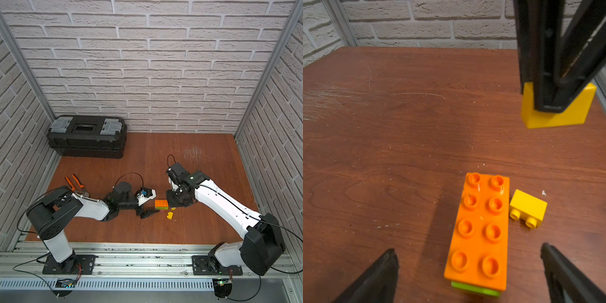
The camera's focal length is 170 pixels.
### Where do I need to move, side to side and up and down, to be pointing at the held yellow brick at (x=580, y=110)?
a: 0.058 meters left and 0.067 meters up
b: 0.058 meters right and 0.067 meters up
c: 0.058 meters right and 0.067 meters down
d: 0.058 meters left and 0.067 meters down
b

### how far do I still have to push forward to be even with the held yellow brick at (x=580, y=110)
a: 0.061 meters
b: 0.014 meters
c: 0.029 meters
c

